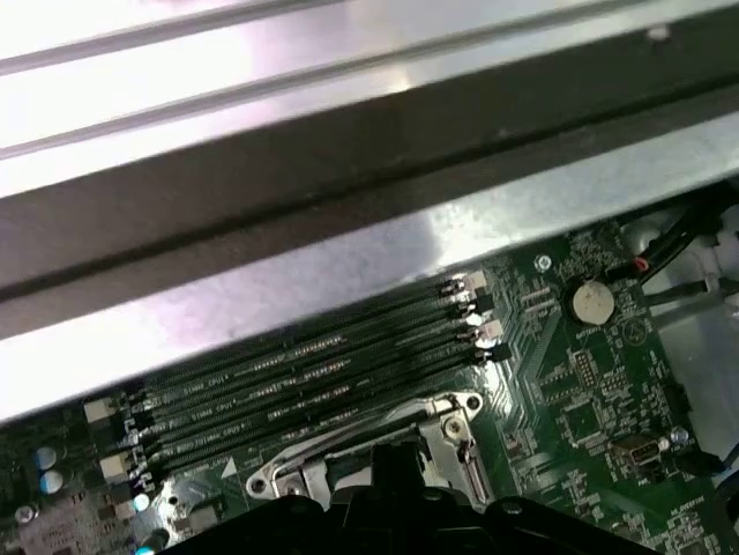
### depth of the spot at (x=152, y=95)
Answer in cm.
Estimated at 20.9 centimeters.

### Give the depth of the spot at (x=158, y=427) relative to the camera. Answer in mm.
Its depth is about 176 millimeters.

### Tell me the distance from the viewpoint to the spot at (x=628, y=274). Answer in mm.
I'd say 208 millimeters.

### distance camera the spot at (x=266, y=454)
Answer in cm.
It's 18.2 centimeters away.

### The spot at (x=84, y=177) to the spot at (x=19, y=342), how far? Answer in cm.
They're about 1.5 centimeters apart.

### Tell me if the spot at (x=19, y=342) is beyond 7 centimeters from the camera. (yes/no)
no

